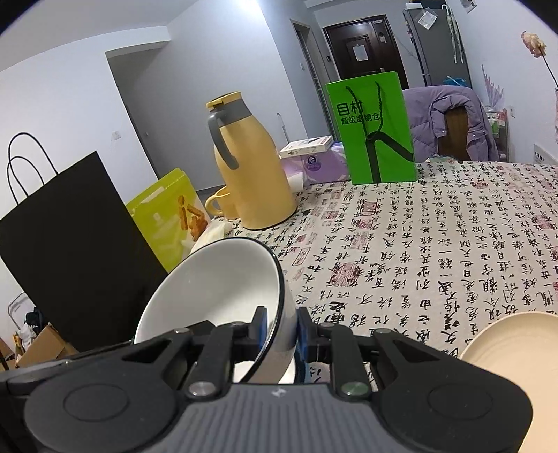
- Would the spot at pixel (x=75, y=242) be more than 51 centimetres from the camera in this shot?
a. No
b. Yes
- a.
- Quick one: the spot at pixel (x=318, y=114) nearer the lens than the spot at pixel (x=269, y=64)?
a. Yes
b. No
- b.
- How far is the spot at pixel (x=185, y=107) from me, looking through this camera?
a. 511.9 centimetres
b. 306.3 centimetres
c. 183.2 centimetres
d. 109.6 centimetres
- b.
- Depth-wise, which is further back, the spot at pixel (x=146, y=352) or the spot at pixel (x=172, y=409)?
a. the spot at pixel (x=172, y=409)
b. the spot at pixel (x=146, y=352)
- b.
